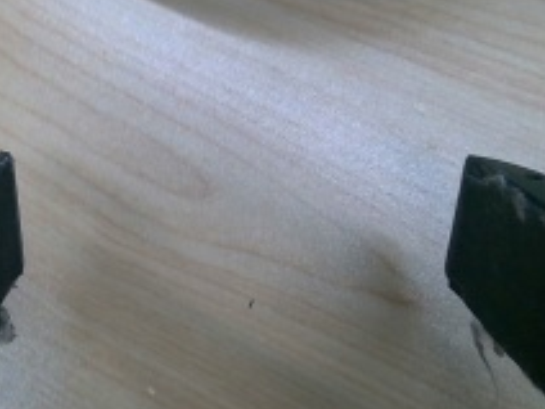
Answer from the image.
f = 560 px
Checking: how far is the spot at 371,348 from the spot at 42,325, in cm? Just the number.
6.5
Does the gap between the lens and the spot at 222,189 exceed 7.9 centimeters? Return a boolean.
True
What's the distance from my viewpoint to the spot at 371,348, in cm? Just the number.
11.5
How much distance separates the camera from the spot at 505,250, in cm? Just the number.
8.6
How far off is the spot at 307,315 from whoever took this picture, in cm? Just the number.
11.5
